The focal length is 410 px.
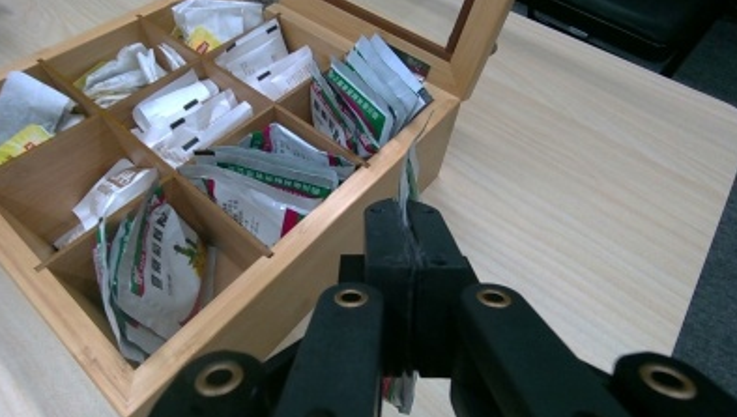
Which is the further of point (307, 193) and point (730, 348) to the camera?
point (730, 348)

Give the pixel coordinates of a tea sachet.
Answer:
(408, 182)

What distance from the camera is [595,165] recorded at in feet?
1.075

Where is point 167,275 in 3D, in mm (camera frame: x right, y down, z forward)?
(-97, 32, 193)

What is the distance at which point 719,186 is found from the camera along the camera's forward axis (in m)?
0.323

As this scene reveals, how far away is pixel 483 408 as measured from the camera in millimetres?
67

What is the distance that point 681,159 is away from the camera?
0.337 meters

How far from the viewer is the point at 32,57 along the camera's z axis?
25.2 centimetres

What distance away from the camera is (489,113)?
0.355 metres

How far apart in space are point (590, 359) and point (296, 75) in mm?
260

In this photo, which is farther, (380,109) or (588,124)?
(588,124)

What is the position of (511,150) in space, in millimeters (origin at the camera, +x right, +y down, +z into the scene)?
(116, -47, 331)

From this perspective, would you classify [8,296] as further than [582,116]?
No

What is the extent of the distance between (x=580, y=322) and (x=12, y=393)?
0.323 m

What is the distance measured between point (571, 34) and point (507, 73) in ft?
2.374

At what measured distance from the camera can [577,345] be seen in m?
0.244

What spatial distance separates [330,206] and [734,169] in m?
0.348

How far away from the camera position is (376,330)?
0.064 metres
